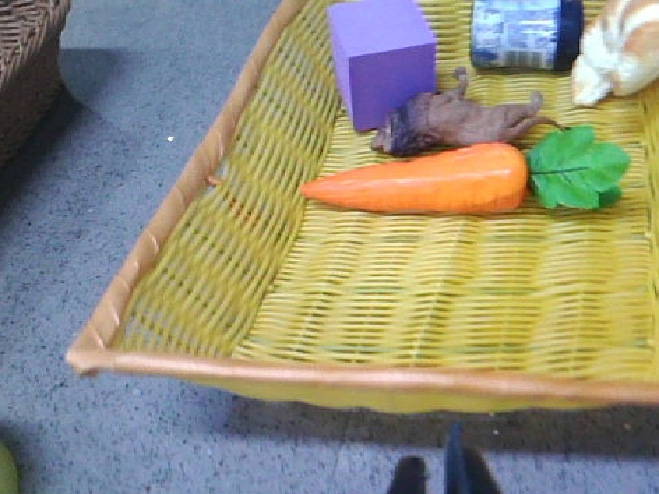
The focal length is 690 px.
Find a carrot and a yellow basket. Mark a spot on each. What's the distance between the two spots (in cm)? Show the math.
Carrot: at (480, 177), depth ≈ 39.6 cm
Yellow basket: at (254, 292), depth ≈ 38.3 cm
Gap across the image ≈ 14.3 cm
Depth gap = 39.6 − 38.3 = 1.3 cm
Total distance = √(gap across the image² + depth gap²) = √(14.3² + 1.3²) = 14.4 cm
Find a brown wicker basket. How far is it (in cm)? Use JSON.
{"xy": [24, 28], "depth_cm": 53.2}
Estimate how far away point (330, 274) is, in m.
0.399
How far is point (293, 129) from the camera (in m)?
0.455
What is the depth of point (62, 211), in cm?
47.2
